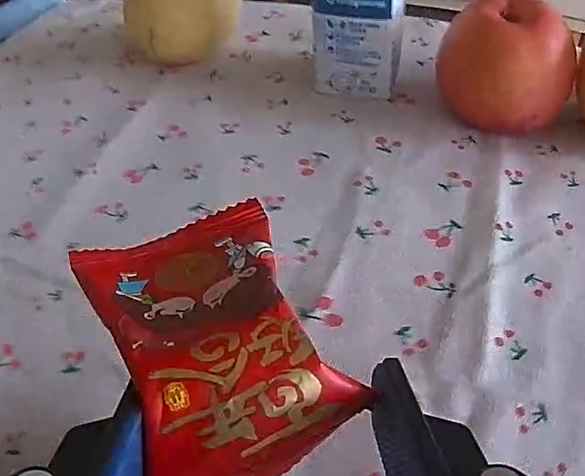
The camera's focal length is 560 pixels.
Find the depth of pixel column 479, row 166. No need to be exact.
Roughly 27 cm from the viewpoint.
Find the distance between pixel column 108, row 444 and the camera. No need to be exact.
Depth: 9 cm.
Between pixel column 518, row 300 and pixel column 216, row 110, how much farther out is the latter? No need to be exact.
Roughly 11 cm farther from the camera.
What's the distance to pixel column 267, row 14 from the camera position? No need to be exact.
Roughly 40 cm from the viewpoint.
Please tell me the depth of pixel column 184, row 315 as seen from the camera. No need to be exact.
12 cm.
